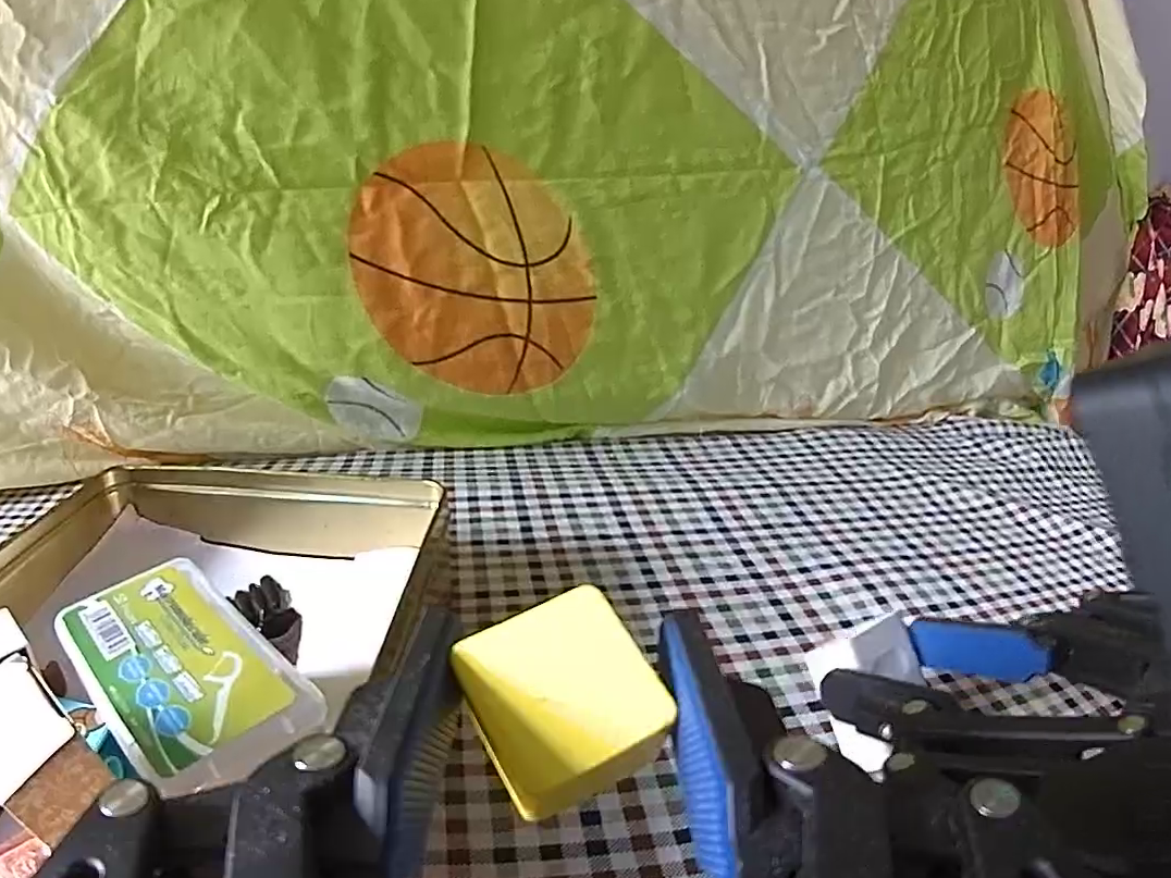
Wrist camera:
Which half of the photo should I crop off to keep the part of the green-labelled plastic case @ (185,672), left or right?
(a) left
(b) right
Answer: (b) right
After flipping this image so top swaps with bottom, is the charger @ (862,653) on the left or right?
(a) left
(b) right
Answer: (b) right
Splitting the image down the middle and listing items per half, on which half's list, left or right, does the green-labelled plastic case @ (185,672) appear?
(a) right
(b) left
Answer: (b) left
